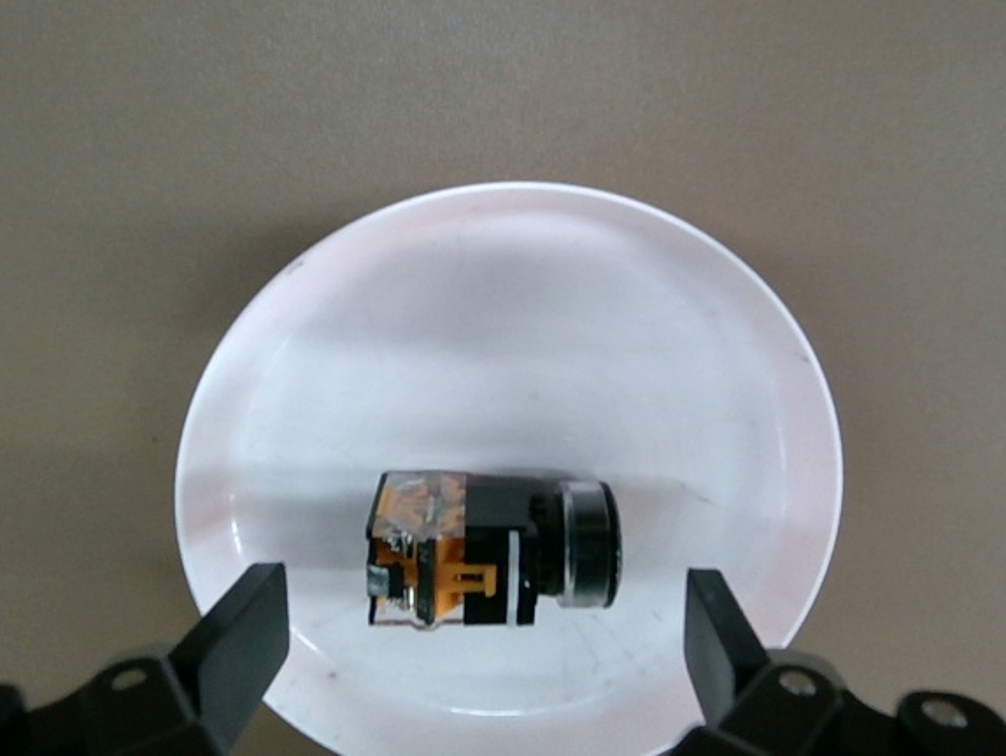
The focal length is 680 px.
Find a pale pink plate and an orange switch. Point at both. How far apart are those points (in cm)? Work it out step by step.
Pale pink plate: at (498, 302), depth ≈ 18.9 cm
Orange switch: at (491, 549), depth ≈ 17.5 cm
Gap in the image plane ≈ 6.4 cm
Depth gap = 18.9 - 17.5 = 1.4 cm
Distance = √(gap in the image plane² + depth gap²) = √(6.4² + 1.4²) = 6.6 cm
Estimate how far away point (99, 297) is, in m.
0.184
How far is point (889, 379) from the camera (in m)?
0.209
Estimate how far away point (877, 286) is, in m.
0.202
